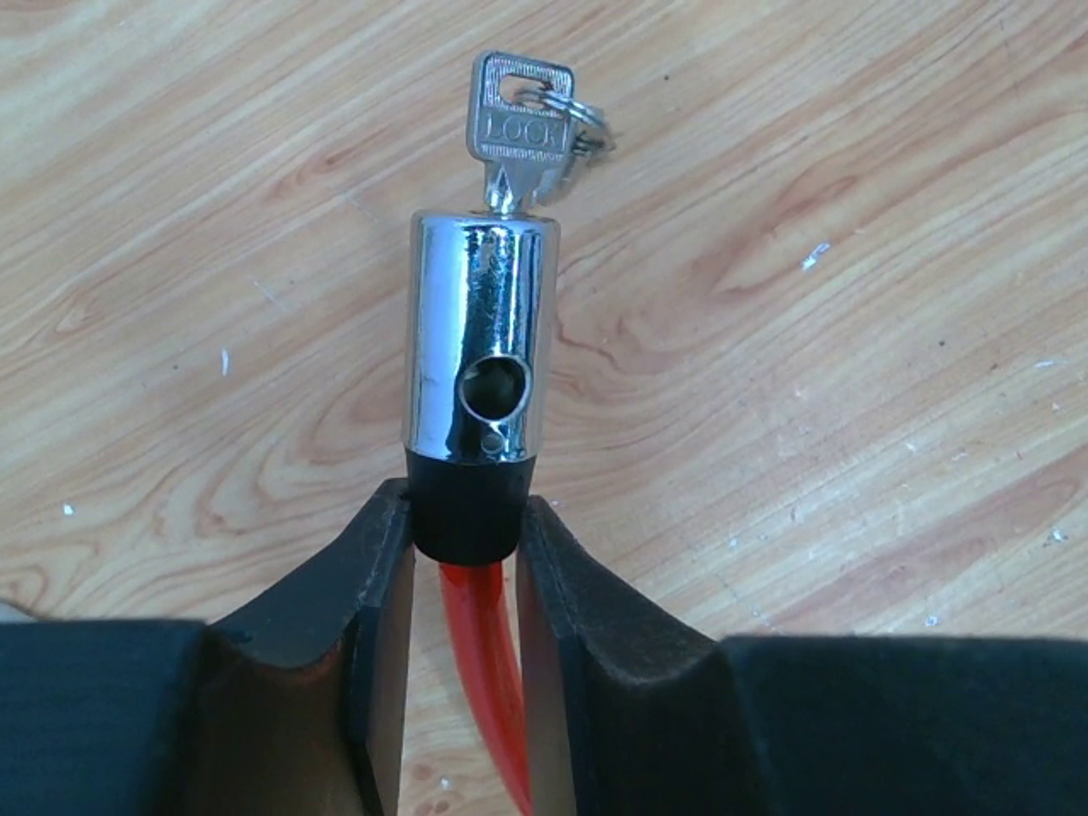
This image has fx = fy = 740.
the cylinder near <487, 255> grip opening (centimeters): 2.3
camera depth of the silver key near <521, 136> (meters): 0.119
